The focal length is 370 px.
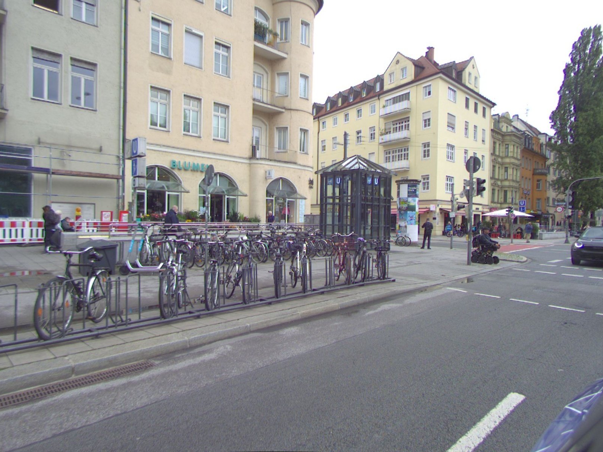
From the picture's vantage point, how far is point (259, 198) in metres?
24.3

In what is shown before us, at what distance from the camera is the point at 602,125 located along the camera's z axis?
5686 cm

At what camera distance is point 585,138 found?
5624 cm

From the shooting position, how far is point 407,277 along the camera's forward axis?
1010cm

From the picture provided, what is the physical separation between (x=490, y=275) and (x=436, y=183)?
34.0 metres

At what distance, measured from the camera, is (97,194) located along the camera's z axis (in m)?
17.8

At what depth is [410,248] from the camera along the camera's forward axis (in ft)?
65.8

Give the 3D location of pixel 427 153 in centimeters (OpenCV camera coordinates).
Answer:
(1455, -816, 4431)

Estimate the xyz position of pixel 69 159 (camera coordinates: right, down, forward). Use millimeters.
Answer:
(-10934, -2997, 16901)

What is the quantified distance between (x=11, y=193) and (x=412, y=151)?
40716mm

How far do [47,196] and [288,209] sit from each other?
1497 centimetres

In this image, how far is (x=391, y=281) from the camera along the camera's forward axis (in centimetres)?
906

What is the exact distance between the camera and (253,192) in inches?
958

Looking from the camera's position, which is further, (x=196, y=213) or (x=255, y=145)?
(x=255, y=145)

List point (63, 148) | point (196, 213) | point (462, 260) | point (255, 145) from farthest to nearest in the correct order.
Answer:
1. point (255, 145)
2. point (196, 213)
3. point (63, 148)
4. point (462, 260)

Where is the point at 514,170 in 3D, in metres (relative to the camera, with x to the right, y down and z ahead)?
(31.16, -7.90, 57.04)

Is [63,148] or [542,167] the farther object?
[542,167]

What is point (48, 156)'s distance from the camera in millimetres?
16222

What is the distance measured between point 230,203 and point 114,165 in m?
7.61

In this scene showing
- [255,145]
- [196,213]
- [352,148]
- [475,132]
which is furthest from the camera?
[352,148]

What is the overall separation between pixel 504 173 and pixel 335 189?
5040 cm

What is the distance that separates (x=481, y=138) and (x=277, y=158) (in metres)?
36.3
